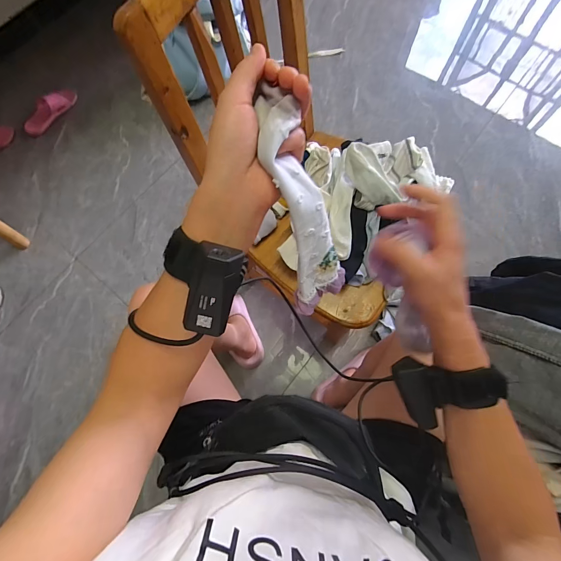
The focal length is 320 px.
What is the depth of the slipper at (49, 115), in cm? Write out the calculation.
Edge pixels: (25, 132), (71, 90)
Physical size across the line of sight ≈ 23.8 cm
Apparent size = √((71 - 25)² + (132 - 90)²) = 62 px
Depth = focal length · physical size / apparent size = 320 · 23.8 / 62 = 122.8 cm
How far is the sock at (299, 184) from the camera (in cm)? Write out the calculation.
Edge pixels: (263, 81), (321, 296)
Physical size across the line of sight ≈ 20.0 cm
Apparent size = √((321 - 263)² + (296 - 81)²) = 223 px
Depth = focal length · physical size / apparent size = 320 · 20.0 / 223 = 28.7 cm
